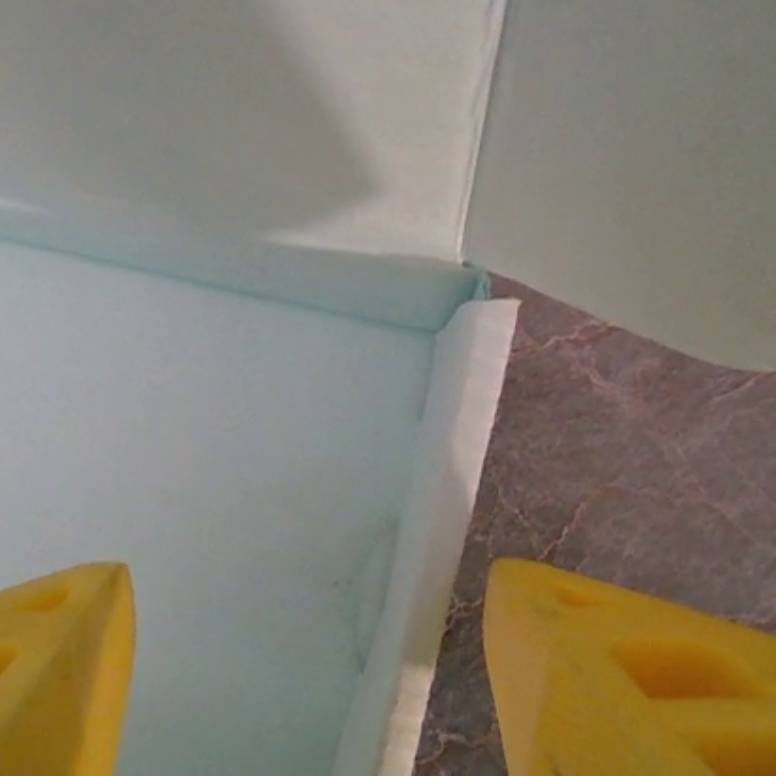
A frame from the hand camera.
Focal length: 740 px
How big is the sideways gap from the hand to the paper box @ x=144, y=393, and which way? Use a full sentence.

In the left-right direction, the paper box @ x=144, y=393 is displaced from the claw by 32 mm left.

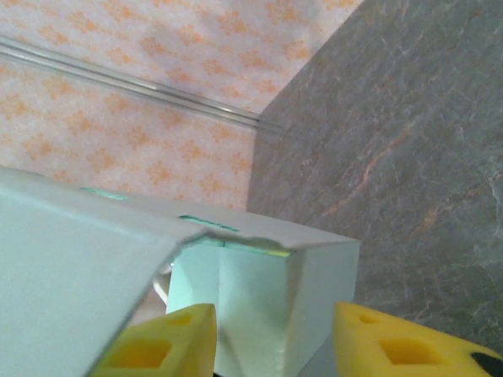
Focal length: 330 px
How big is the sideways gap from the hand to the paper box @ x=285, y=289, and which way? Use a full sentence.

In the left-right direction, the paper box @ x=285, y=289 is displaced from the claw by 4 mm right.

